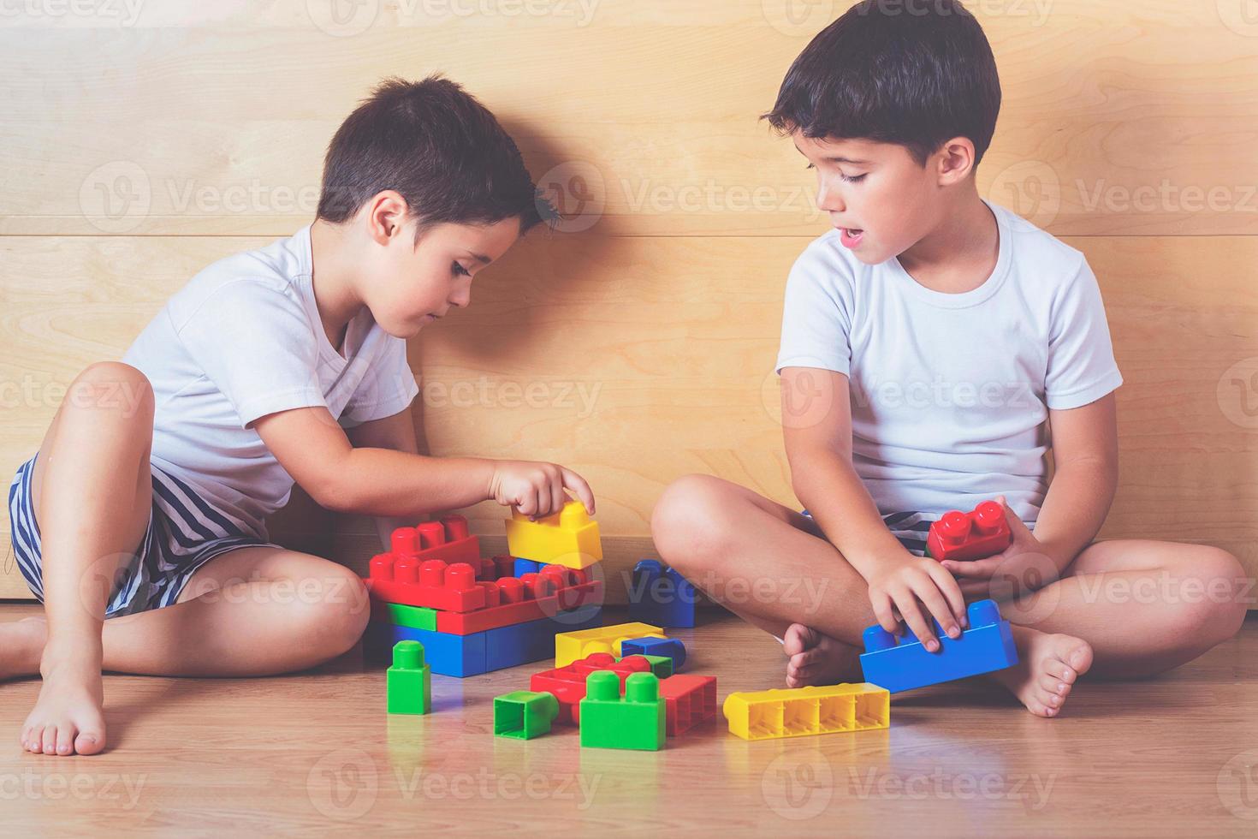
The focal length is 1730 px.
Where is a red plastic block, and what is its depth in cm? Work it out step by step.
Position in the image: (524, 600)
Opposite edges: (436, 624), (600, 580)
Size in the image = √((600 − 436)² + (624 − 580)²) = 170 px
True size ≈ 14.9 cm
Depth = focal length × true size / size in the image = 1730 × 14.9 / 170 = 151.6 cm
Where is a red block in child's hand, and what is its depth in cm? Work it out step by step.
Position in the image: (969, 533)
Opposite edges: (926, 544), (1008, 523)
Size in the image = √((1008 − 926)² + (544 − 523)²) = 85 px
True size ≈ 6.6 cm
Depth = focal length × true size / size in the image = 1730 × 6.6 / 85 = 134.3 cm
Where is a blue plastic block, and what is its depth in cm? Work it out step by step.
Position in the image: (944, 662)
Opposite edges: (862, 668), (1013, 637)
Size in the image = √((1013 − 862)² + (668 − 637)²) = 154 px
True size ≈ 11.9 cm
Depth = focal length × true size / size in the image = 1730 × 11.9 / 154 = 133.7 cm
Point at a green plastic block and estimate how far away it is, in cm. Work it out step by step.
Position in the image: (621, 712)
Opposite edges: (581, 702), (663, 722)
Size in the image = √((663 − 581)² + (722 − 702)²) = 84 px
True size ≈ 6.2 cm
Depth = focal length × true size / size in the image = 1730 × 6.2 / 84 = 127.7 cm
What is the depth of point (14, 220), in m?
1.738
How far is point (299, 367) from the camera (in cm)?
151.2
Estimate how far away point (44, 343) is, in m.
1.750
